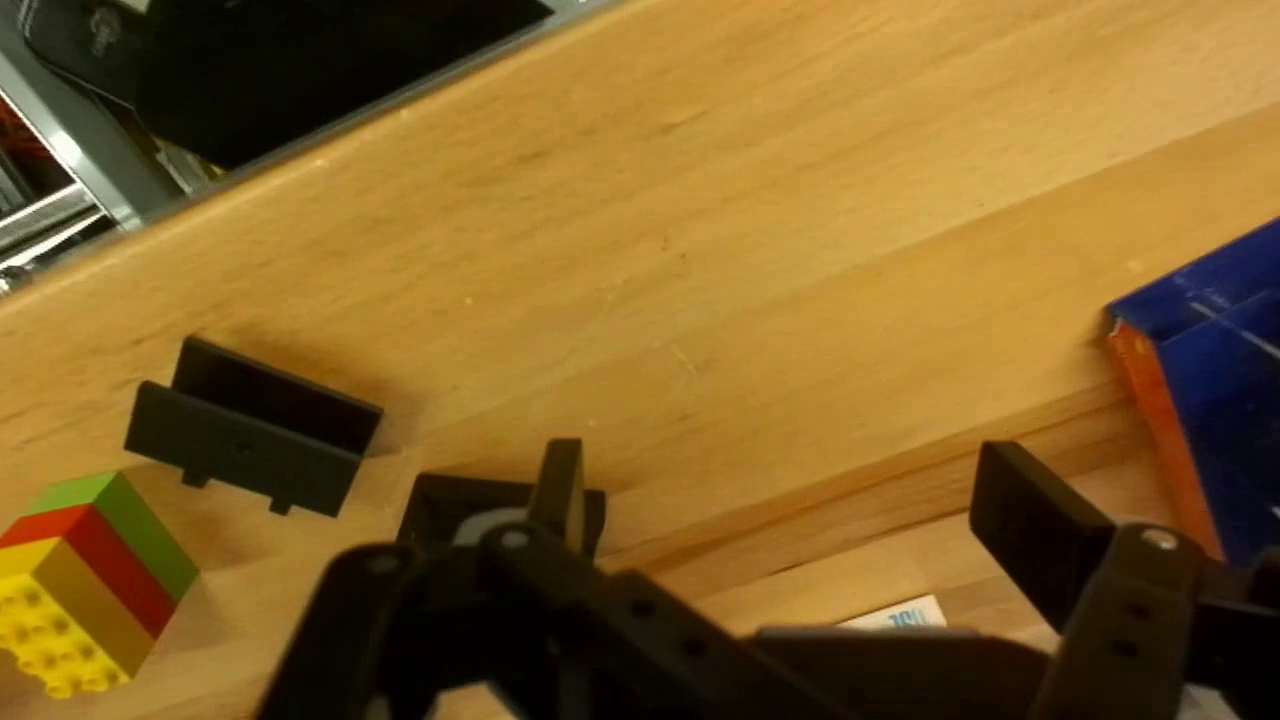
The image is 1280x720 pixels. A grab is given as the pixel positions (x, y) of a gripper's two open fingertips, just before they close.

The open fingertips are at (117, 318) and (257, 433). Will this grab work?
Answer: No

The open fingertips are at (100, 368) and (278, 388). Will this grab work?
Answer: No

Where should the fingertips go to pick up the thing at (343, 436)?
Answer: [[151, 355], [395, 422]]

